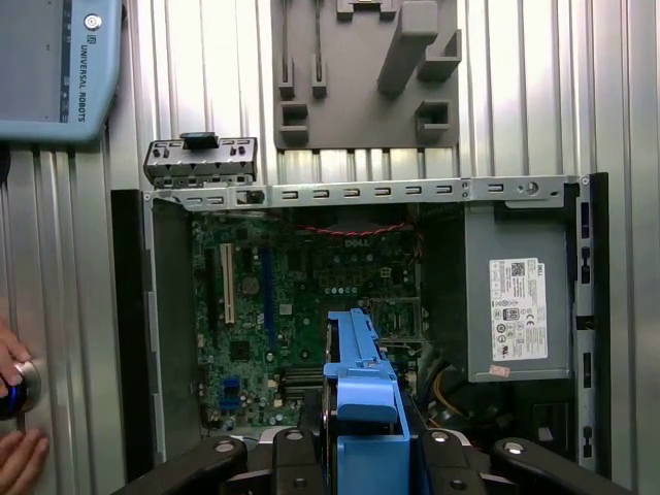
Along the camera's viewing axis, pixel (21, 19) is 42 centimetres out.
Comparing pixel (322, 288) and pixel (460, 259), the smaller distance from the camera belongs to pixel (460, 259).
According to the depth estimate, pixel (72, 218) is 46 centimetres from the camera.
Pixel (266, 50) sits 45 centimetres from the camera.
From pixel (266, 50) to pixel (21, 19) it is 25 centimetres.
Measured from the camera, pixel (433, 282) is 41 centimetres away.
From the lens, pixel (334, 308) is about 45 centimetres away.
